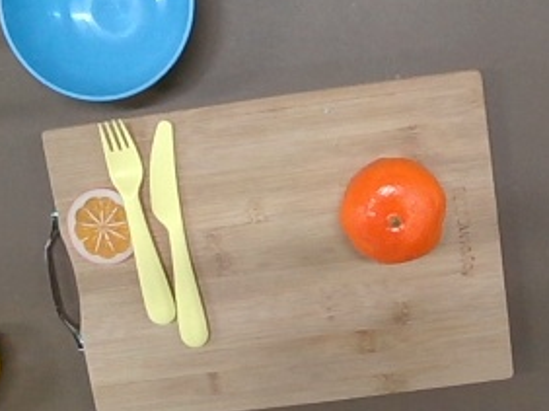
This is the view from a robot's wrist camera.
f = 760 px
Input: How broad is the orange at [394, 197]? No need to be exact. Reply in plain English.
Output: Roughly 0.07 metres.
